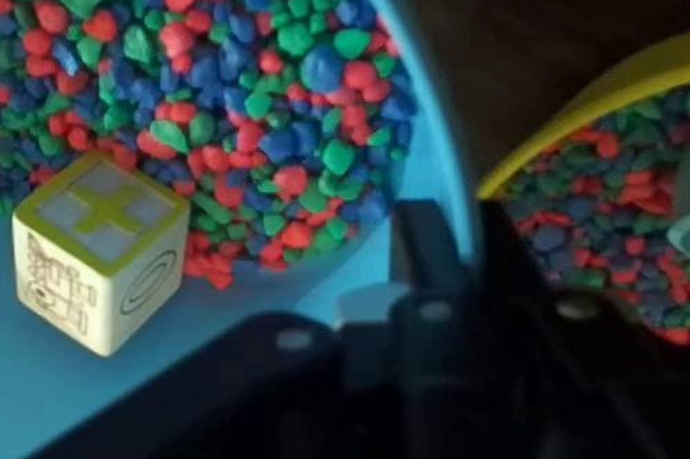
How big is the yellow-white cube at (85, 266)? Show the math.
True size ≈ 4.3 cm
Edges: (47, 323), (145, 177)
Size in the image = √((145 − 47)² + (323 − 177)²) = 176 px
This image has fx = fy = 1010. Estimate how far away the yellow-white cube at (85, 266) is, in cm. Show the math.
Distance from the camera = focal length × true size ÷ size in the image = 1010 × 4.3 ÷ 176 = 24.7 cm
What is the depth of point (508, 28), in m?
0.271
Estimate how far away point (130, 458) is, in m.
0.098
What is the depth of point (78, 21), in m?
0.239
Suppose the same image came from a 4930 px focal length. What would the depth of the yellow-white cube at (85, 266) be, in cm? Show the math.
Distance from the camera = focal length × true size ÷ size in the image = 4930 × 4.3 ÷ 176 = 120.4 cm
